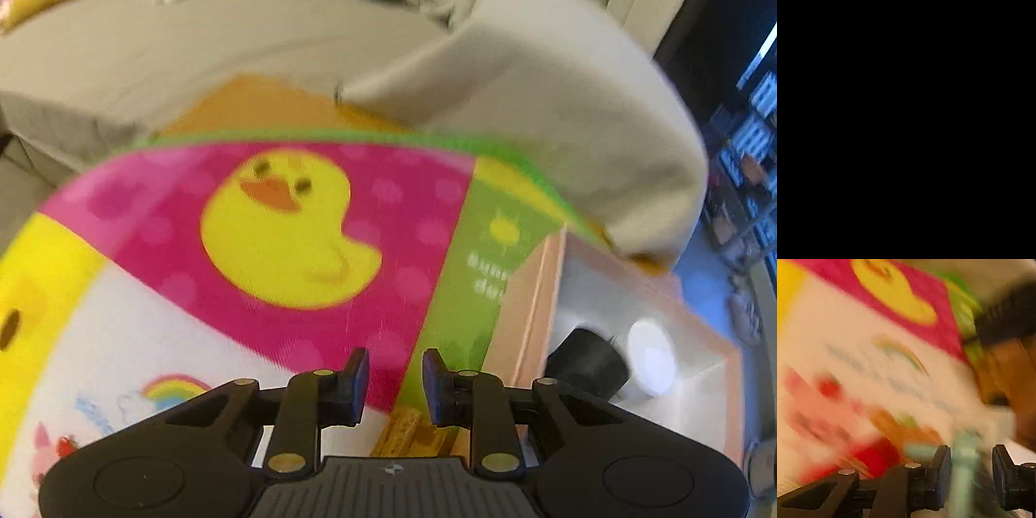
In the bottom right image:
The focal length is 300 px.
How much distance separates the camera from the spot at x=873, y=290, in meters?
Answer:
0.299 m
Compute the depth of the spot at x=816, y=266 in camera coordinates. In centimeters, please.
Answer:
25.8 cm
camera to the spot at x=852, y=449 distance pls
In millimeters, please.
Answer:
164 mm
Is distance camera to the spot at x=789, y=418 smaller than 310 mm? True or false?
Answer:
true
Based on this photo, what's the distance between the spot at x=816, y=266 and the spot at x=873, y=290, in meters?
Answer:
0.067 m
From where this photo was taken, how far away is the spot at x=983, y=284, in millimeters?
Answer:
494 mm
